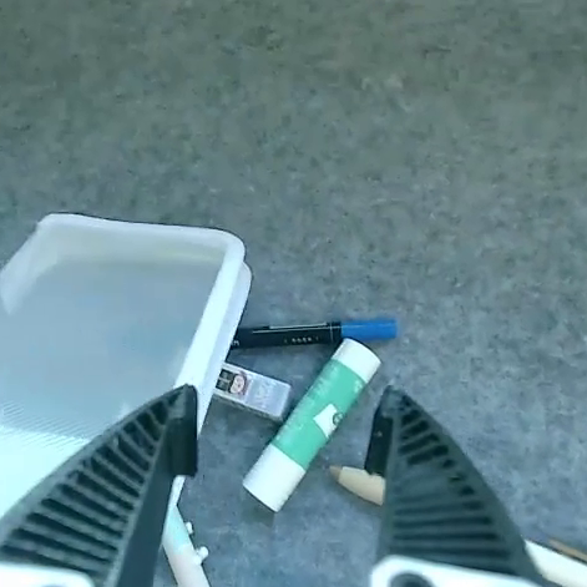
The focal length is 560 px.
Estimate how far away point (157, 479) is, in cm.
10.5
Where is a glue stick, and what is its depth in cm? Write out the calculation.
Location: (274, 476)
Endpoints: (258, 499), (364, 348)
Size in pixels = sqrt((364 - 258)**2 + (499 - 348)**2) = 184 px
Physical size ~ 8.1 cm
Depth = focal length * physical size / size in pixels = 560 * 8.1 / 184 = 24.7 cm
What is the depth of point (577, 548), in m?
0.222
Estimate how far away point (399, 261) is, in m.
0.289
